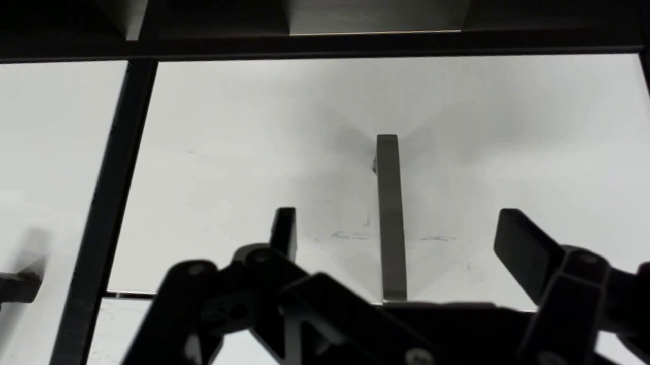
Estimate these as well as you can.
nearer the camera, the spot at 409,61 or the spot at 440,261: the spot at 440,261
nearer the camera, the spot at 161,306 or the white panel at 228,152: the spot at 161,306
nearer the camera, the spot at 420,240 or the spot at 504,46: the spot at 420,240
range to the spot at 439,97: 0.245 meters
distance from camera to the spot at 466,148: 0.232 meters
